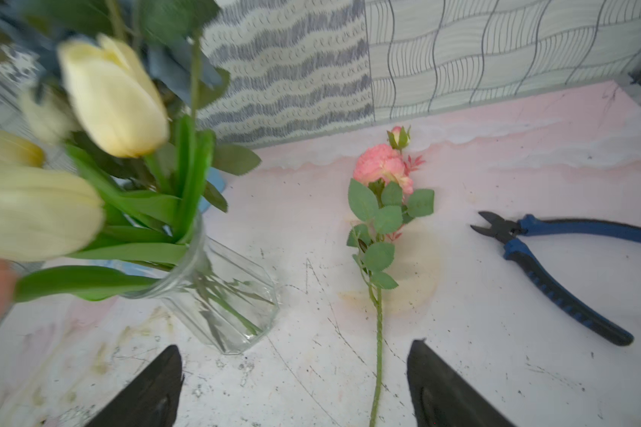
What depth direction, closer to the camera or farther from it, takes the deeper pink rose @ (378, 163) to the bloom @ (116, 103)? closer
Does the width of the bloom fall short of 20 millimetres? no
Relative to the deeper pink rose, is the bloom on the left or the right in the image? left
